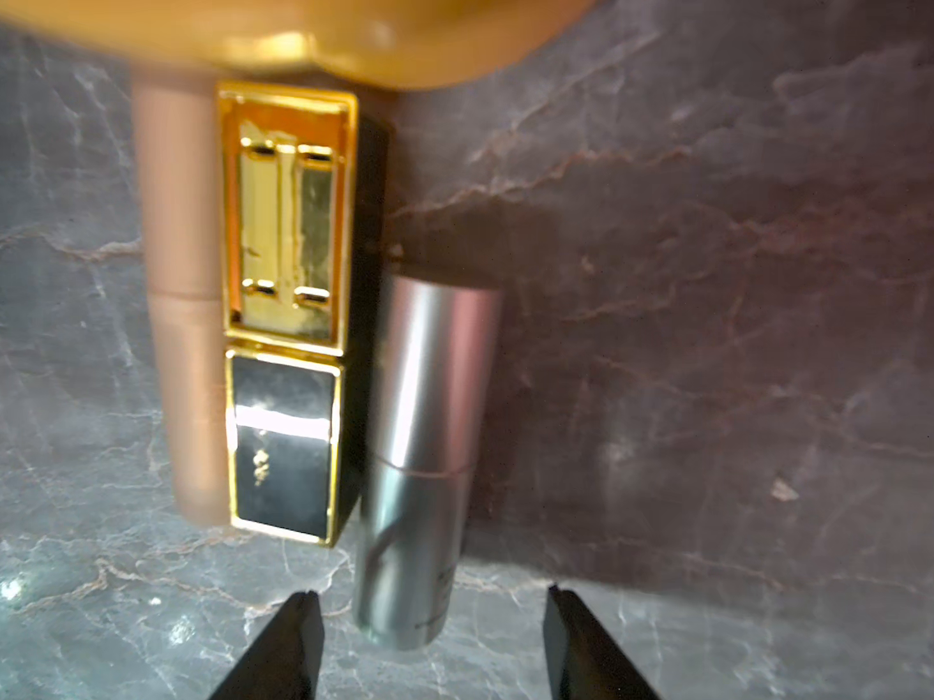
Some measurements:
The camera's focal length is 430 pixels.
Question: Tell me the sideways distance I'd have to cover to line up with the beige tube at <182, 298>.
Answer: 4.7 centimetres to the left

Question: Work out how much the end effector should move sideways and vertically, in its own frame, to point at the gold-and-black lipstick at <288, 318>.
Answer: 2.5 centimetres to the left, 6.2 centimetres up

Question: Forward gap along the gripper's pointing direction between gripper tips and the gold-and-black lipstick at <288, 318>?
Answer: 0.9 centimetres

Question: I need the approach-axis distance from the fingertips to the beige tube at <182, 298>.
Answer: 1.6 centimetres

